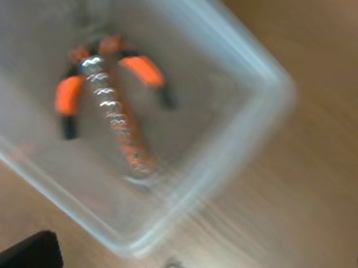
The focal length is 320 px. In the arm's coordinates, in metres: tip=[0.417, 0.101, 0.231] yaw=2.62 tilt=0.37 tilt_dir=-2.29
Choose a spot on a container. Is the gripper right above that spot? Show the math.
Container: pixel (219, 142)
Spot straight below the gripper: (190, 148)
Gap right in the picture ≈ 0.031 m
Gap up in the picture ≈ 0.005 m
Picture right, in the arm's axes = (cos(yaw), sin(yaw)) = (cos(2.62), sin(2.62)) = (-0.867, 0.498)
Picture up, in the arm's axes = (-sin(yaw), cos(yaw)) = (-0.498, -0.867)
Move = gap right · picture right + gap up · picture up = 0.031 · (-0.867, 0.498) + 0.005 · (-0.498, -0.867) = (-0.029, 0.011) m
New position = tip + move = (0.417, 0.101) + (-0.029, 0.011) = (0.388, 0.112) m
Distance to move = √((-0.029)² + 0.011²) = 0.031 m
Lined up (within 0.02 m)? 0.031 ≥ 0.02, so no
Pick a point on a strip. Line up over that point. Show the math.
Strip: pixel (123, 127)
Spot straight below the gripper: (190, 148)
Gap right in the picture ≈ -0.070 m
Gap up in the picture ≈ 0.022 m
Picture right, in the arm's axes = (cos(yaw), sin(yaw)) = (cos(2.62), sin(2.62)) = (-0.867, 0.498)
Picture up, in the arm's axes = (-sin(yaw), cos(yaw)) = (-0.498, -0.867)
Move = gap right · picture right + gap up · picture up = -0.070 · (-0.867, 0.498) + 0.022 · (-0.498, -0.867) = (0.050, -0.054) m
New position = tip + move = (0.417, 0.101) + (0.050, -0.054) = (0.467, 0.047) m
Distance to move = √(0.050² + (-0.054)²) = 0.074 m
Lined up before the move (within 0.02 m)? 0.074 ≥ 0.02, so no
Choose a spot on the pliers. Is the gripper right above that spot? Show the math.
Pliers: pixel (69, 95)
Spot straight below the gripper: (190, 148)
Gap right in the picture ≈ -0.123 m
Gap up in the picture ≈ 0.055 m
Picture right, in the arm's axes = (cos(yaw), sin(yaw)) = (cos(2.62), sin(2.62)) = (-0.867, 0.498)
Picture up, in the arm's axes = (-sin(yaw), cos(yaw)) = (-0.498, -0.867)
Move = gap right · picture right + gap up · picture up = -0.123 · (-0.867, 0.498) + 0.055 · (-0.498, -0.867) = (0.079, -0.109) m
New position = tip + move = (0.417, 0.101) + (0.079, -0.109) = (0.496, -0.008) m
Distance to move = √(0.079² + (-0.109)²) = 0.135 m
Lined up (within 0.02 m)? 0.135 ≥ 0.02, so no
